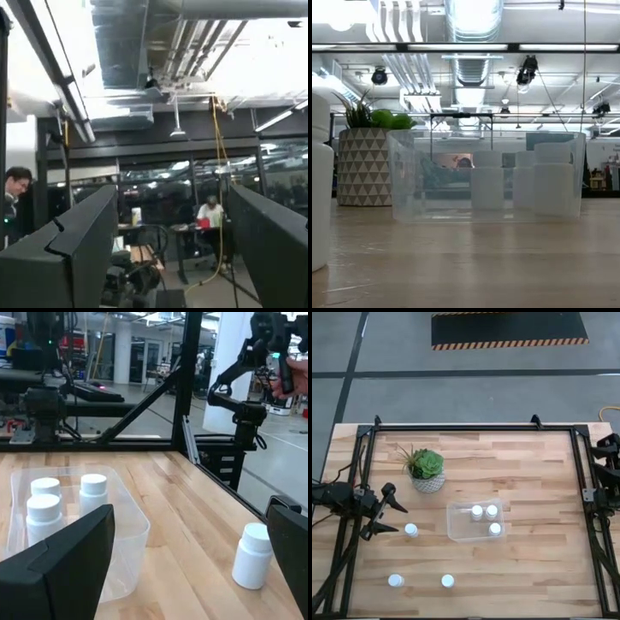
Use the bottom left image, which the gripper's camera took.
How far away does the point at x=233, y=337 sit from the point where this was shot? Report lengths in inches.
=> Roughly 109.9 inches
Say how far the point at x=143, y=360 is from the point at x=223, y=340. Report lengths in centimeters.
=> Roughly 87.2 centimeters
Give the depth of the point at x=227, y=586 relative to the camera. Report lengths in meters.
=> Roughly 0.278 meters
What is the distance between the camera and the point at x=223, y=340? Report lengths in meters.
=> Roughly 2.804 meters
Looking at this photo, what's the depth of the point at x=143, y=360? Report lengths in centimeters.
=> Roughly 304.5 centimeters
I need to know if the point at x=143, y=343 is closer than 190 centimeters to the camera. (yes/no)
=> No
